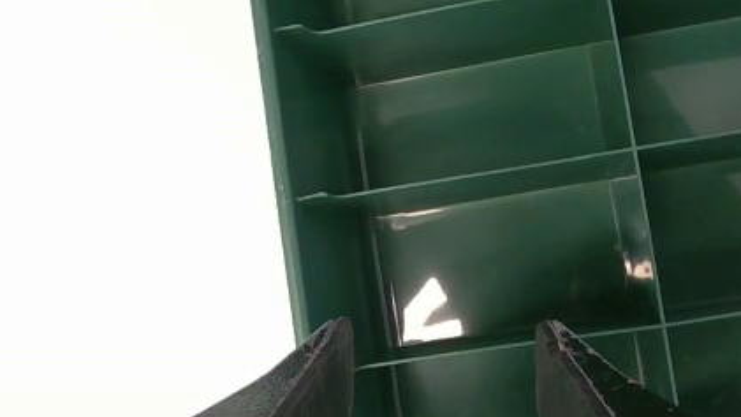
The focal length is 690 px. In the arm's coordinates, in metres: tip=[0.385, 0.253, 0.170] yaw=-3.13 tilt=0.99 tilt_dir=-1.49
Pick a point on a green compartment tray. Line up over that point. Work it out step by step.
Green compartment tray: pixel (648, 88)
Going straight down, the gripper lands at: (485, 327)
Gap right in the image ~ 0.073 m
Gap up in the image ~ 0.102 m
Image right, in the arm's axes = (cos(yaw), sin(yaw)) = (cos(-3.13), sin(-3.13)) = (-1.000, -0.012)
Image up, in the arm's axes = (-sin(yaw), cos(yaw)) = (0.012, -1.000)
Move = gap right * image right + gap up * image up = 0.073 * (-1.000, -0.012) + 0.102 * (0.012, -1.000) = (-0.072, -0.103) m
Goal = tip + move = (0.385, 0.253) + (-0.072, -0.103) = (0.313, 0.150) m
Distance to move = sqrt((-0.072)**2 + (-0.103)**2) = 0.126 m
Lined up before the move (within 0.02 m)? 0.126 >= 0.02, so no
